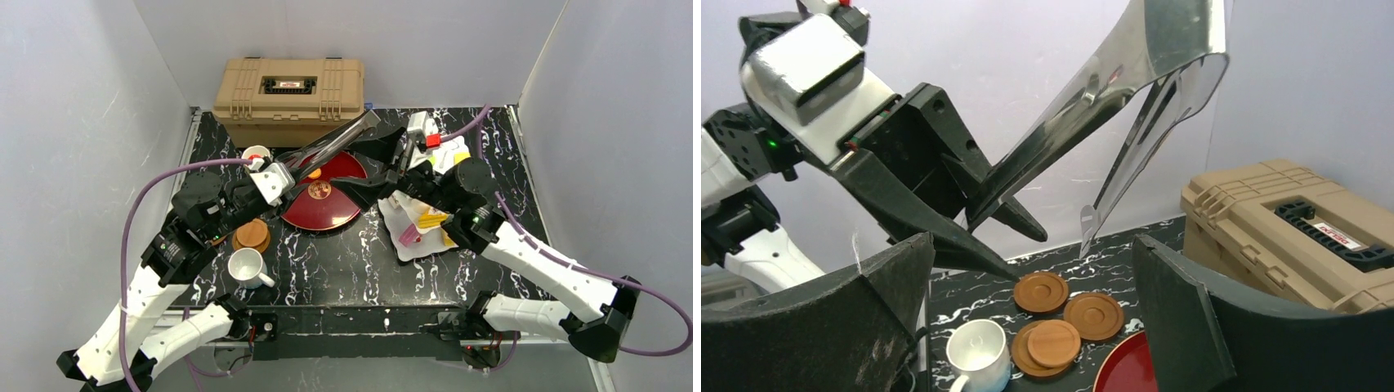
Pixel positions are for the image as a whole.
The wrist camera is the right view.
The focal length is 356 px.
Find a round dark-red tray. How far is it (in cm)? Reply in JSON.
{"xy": [1122, 367], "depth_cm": 56.0}
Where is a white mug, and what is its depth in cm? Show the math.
Pixel: (979, 353)
Opposite edges: (946, 355), (1010, 355)
Span in the image = 1010 − 946 = 64 px
True span ≈ 9.2 cm
Depth = focal length × true span ÷ span in the image = 356 × 9.2 ÷ 64 = 51.2 cm
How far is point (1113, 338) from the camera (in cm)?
61.2
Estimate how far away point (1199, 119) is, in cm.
84.3
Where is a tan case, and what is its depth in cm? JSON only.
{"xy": [1298, 229], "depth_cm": 49.8}
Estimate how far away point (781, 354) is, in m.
0.064
